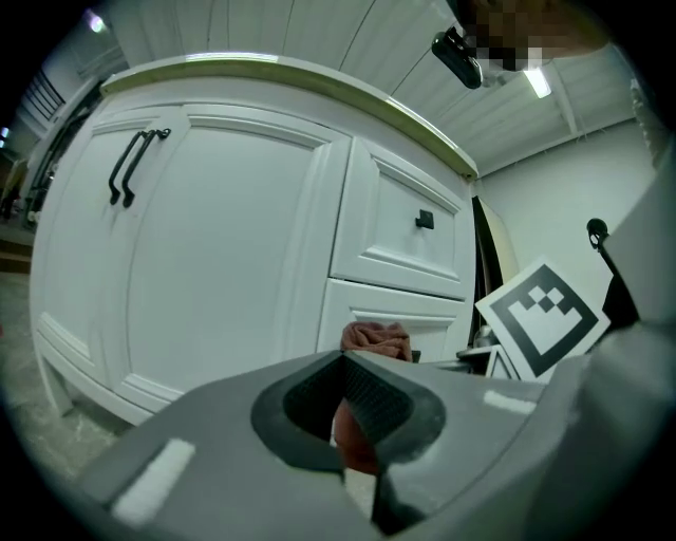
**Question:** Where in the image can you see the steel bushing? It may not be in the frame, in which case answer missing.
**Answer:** missing

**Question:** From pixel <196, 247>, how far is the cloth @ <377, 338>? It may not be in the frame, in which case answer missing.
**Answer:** about 0.213 meters

